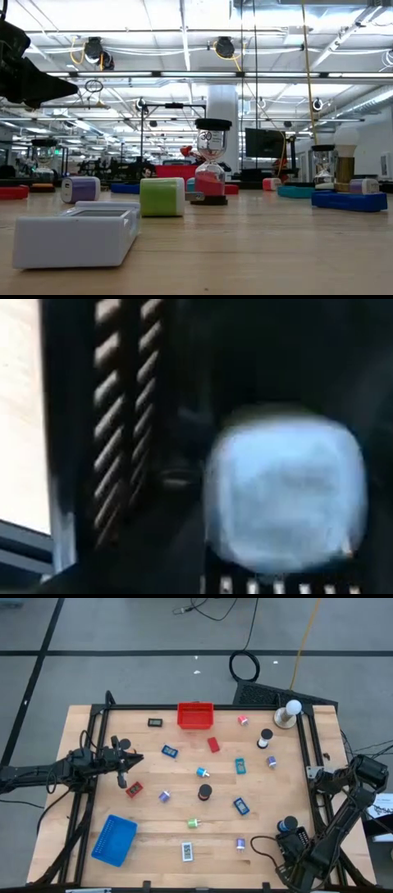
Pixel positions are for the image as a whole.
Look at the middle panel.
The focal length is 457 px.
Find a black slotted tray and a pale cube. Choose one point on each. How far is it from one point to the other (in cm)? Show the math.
Black slotted tray: pixel (121, 378), depth: about 9.2 cm
Pale cube: pixel (286, 498), depth: about 9.7 cm
Offset across the image: about 4.2 cm
Depth offset = 9.7 - 9.2 = 0.5 cm
Distance = sqrt(offset across the image^2 + depth offset^2) = sqrt(4.2^2 + 0.5^2) = 4.2 cm
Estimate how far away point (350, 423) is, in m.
0.13
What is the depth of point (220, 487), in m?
0.10
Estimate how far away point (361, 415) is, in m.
0.13
